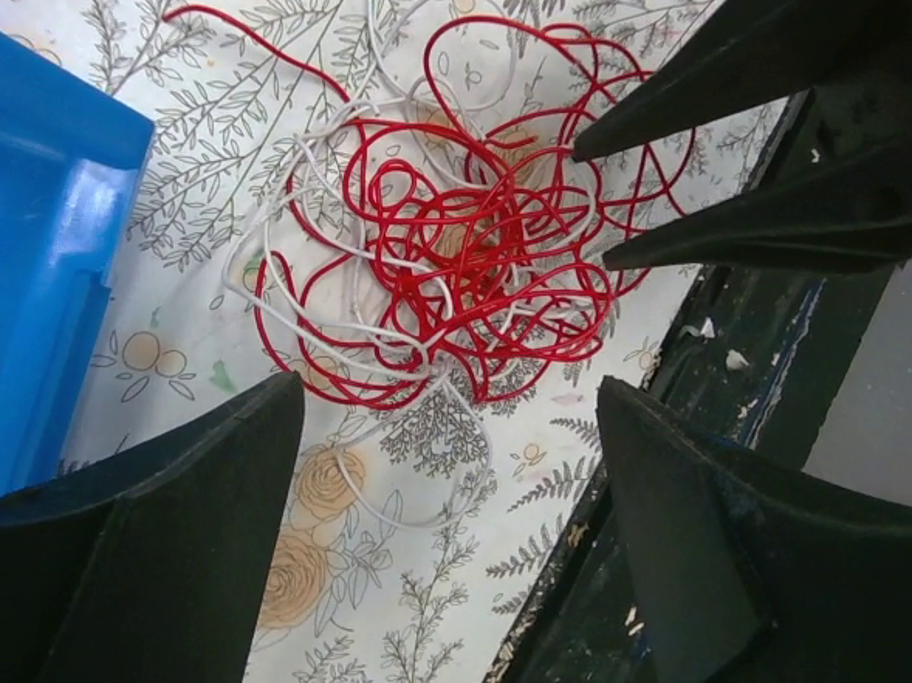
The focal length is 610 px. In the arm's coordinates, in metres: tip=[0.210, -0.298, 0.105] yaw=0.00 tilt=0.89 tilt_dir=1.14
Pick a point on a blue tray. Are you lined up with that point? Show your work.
Blue tray: pixel (31, 284)
Spot straight below the gripper: (347, 346)
Offset right in the image ≈ -0.090 m
Offset up in the image ≈ 0.026 m
Image right, in the arm's axes = (cos(yaw), sin(yaw)) = (cos(0.00), sin(0.00)) = (1.000, 0.000)
Image up, in the arm's axes = (-sin(yaw), cos(yaw)) = (0.000, 1.000)
Move = offset right × image right + offset up × image up = -0.090 × (1.000, 0.000) + 0.026 × (0.000, 1.000) = (-0.090, 0.026) m
New position = tip + move = (0.210, -0.298) + (-0.090, 0.026) = (0.120, -0.272) m
Distance to move = √((-0.090)² + 0.026²) = 0.094 m
Lined up (within 0.02 m)? 0.094 ≥ 0.02, so no
